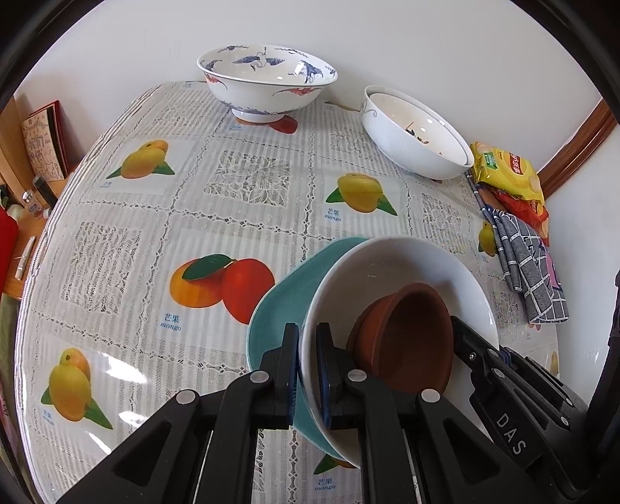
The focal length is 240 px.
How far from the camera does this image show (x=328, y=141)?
0.925ft

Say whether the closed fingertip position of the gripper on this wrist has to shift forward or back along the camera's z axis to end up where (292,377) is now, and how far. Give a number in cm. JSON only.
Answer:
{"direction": "back", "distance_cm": 5.3}

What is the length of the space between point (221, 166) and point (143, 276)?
13.4 cm

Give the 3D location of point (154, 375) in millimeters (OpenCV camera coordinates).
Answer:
(-109, 76, 135)

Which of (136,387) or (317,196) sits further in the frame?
(317,196)

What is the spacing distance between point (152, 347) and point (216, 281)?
0.073 m

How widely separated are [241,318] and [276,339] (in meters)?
0.043

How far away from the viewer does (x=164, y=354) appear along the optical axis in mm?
143

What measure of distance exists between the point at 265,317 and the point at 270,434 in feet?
0.293

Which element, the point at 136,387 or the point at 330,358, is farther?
the point at 136,387

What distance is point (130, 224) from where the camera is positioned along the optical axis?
170 millimetres

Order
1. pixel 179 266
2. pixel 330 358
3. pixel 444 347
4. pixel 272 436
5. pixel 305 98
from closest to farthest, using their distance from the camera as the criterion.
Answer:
pixel 330 358 → pixel 444 347 → pixel 272 436 → pixel 179 266 → pixel 305 98

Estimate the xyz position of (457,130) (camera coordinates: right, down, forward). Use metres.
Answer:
(0.327, -0.303, 0.375)

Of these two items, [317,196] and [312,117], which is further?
[312,117]

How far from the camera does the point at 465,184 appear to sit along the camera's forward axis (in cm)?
35.7

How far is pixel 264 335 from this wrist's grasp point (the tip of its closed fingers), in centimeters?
2.5

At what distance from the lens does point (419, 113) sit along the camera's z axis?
323 mm

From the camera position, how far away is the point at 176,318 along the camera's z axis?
15.6 cm

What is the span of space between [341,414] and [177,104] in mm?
397

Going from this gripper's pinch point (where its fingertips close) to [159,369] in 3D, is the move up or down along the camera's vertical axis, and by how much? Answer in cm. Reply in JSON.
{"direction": "down", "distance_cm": 3.7}

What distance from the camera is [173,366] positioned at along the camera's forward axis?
14.2cm

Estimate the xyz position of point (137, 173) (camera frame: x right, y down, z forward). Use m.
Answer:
(-0.178, -0.102, 0.191)

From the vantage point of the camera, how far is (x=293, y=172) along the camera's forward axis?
239 millimetres

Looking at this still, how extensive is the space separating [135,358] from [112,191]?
6.64 inches

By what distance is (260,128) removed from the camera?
0.855 feet

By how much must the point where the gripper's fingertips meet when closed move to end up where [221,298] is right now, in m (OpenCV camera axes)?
(-0.064, -0.013, 0.041)

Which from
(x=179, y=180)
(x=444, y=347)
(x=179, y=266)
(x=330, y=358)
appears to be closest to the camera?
(x=330, y=358)
